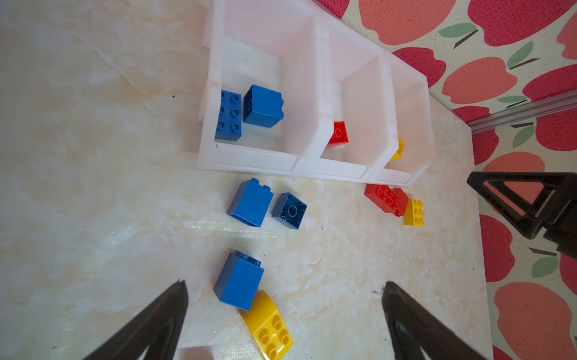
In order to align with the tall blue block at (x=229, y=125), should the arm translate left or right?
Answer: left
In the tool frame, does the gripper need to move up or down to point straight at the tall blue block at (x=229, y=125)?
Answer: up
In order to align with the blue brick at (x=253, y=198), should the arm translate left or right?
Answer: left
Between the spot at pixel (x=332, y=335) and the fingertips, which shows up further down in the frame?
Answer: the spot at pixel (x=332, y=335)
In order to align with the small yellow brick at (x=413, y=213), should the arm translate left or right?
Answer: right
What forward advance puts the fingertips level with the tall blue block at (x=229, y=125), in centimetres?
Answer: approximately 15.8 centimetres
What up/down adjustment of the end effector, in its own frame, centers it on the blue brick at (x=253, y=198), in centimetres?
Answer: down: 2.7 centimetres
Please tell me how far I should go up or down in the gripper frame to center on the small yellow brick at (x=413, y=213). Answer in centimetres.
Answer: down: 13.8 centimetres
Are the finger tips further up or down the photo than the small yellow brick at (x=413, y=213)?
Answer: down
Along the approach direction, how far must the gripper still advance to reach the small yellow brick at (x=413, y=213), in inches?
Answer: approximately 9.6 inches
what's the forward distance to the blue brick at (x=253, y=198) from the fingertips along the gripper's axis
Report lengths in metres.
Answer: approximately 0.118 metres
